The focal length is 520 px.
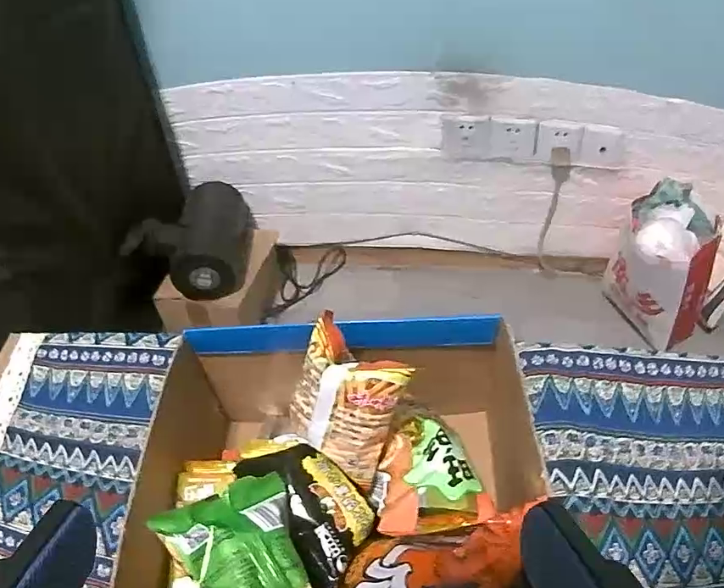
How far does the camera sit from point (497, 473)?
1.184 ft

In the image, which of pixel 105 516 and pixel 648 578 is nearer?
pixel 648 578

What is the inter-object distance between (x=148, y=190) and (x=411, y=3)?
551mm

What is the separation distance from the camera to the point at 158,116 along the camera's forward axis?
2.918 ft

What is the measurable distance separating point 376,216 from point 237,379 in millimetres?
702

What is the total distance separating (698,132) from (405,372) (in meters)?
0.880

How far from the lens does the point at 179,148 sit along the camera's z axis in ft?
3.138

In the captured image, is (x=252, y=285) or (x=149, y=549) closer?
(x=149, y=549)

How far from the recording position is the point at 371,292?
104.5 cm

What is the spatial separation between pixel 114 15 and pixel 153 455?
727 millimetres

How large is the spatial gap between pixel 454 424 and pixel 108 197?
639mm

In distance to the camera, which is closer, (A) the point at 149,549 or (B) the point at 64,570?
(B) the point at 64,570

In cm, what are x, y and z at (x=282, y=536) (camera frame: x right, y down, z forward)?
(-3.8, 11.9, 23.5)

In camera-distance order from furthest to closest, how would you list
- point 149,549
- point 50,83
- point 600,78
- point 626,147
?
point 626,147, point 600,78, point 50,83, point 149,549

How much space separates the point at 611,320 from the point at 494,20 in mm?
603

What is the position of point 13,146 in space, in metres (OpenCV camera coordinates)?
(-0.421, -0.198, 0.521)

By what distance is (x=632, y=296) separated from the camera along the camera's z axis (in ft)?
2.836

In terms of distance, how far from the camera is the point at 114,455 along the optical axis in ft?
1.327

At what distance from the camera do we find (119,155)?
75.9 cm

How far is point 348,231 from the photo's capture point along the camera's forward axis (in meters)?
1.071

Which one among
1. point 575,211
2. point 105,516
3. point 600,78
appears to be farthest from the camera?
point 575,211

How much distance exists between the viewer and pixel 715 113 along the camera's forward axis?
766 millimetres

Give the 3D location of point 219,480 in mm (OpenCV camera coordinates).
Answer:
(-91, 120, 310)
